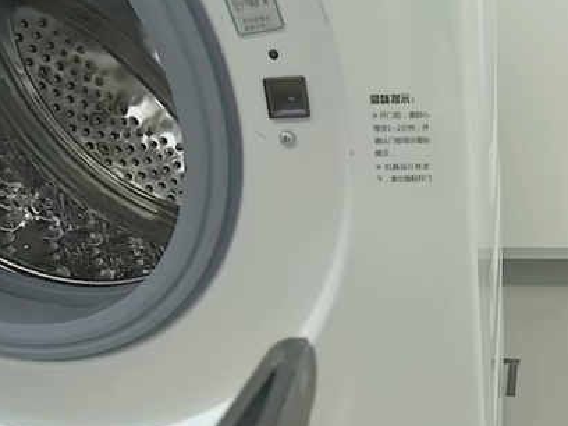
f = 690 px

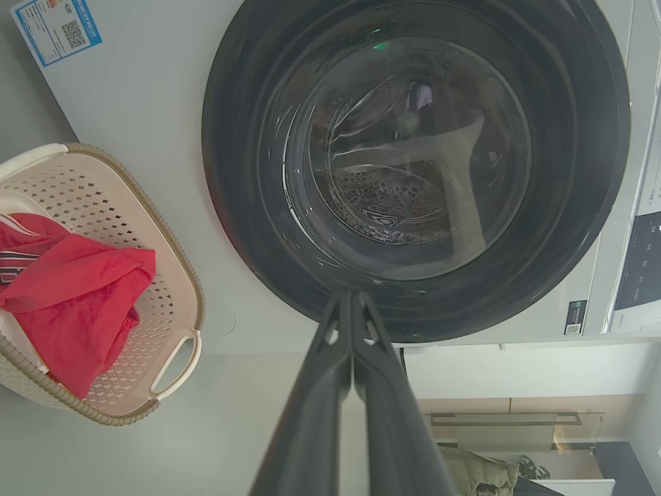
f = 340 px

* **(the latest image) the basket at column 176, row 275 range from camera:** 464 mm
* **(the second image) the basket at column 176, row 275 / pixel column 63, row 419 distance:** 227 mm
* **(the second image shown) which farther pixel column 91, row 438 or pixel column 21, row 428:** Pixel column 91, row 438
